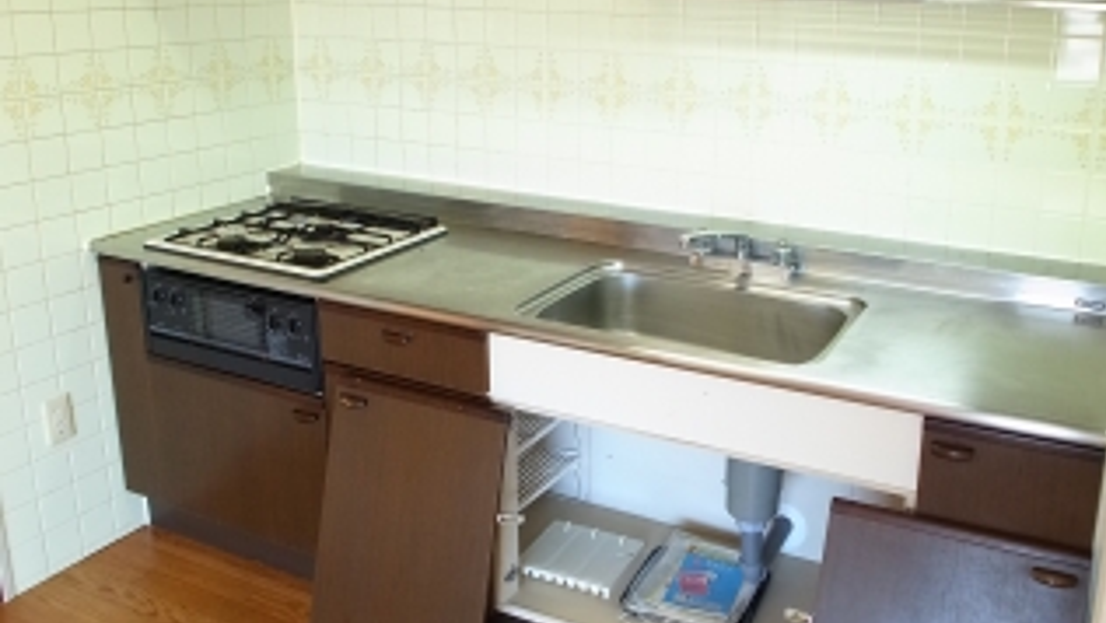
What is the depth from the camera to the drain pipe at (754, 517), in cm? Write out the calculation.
Opposite edges: (766, 465), (752, 576)
Real size across the view ≈ 25.6 cm
Size in pixels = √((766 - 752)² + (576 - 465)²) = 112 px
Focal length ≈ 1010 px
Distance from the camera = focal length · real size / size in pixels = 1010 · 25.6 / 112 = 230.9 cm
